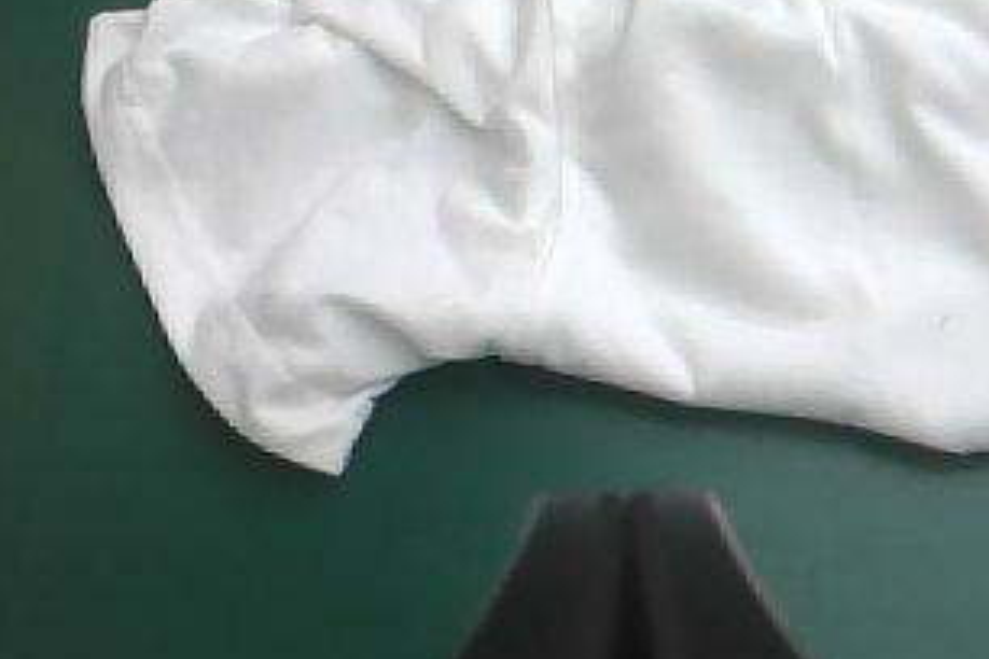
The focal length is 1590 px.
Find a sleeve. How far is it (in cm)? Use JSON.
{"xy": [328, 143], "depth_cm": 48.2}
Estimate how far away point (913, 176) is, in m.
0.444
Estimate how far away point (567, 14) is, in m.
0.495
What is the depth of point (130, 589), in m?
0.426
